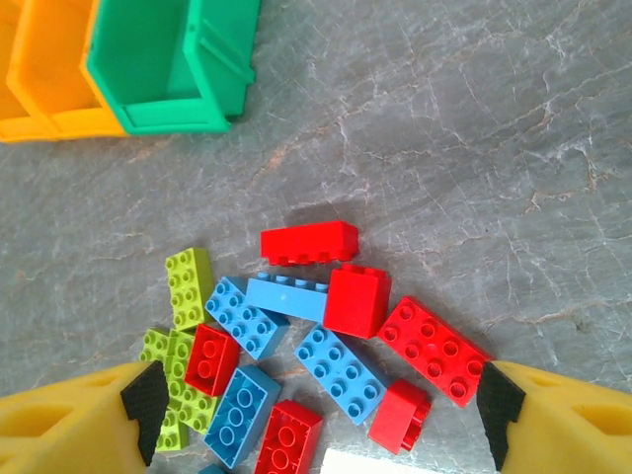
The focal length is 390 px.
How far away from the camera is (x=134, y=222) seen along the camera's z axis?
0.388 meters

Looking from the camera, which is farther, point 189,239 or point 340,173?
point 189,239

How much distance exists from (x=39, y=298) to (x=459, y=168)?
1.560 feet

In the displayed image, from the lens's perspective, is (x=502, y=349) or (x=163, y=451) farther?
(x=163, y=451)

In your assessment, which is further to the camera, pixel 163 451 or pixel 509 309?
pixel 163 451

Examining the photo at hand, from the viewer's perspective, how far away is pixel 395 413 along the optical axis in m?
0.221

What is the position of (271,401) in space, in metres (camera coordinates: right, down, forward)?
(-0.035, 0.122, 0.279)

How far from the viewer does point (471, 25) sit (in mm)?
264

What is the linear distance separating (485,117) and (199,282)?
0.247 meters

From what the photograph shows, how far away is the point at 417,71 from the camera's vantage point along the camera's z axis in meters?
0.277

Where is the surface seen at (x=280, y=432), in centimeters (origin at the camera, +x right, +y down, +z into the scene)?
(-2.7, 13.5, 26.1)

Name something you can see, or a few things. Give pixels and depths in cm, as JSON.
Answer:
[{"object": "blue lego", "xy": [346, 373], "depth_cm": 24.5}, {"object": "green container", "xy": [169, 69], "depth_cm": 38.7}]

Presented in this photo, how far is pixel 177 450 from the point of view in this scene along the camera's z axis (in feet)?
1.066

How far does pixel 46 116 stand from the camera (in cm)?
39.9

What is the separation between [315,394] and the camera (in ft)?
0.909

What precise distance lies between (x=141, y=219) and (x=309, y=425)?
25.7 centimetres

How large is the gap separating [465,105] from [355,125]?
0.258 feet

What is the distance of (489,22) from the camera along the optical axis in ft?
0.848
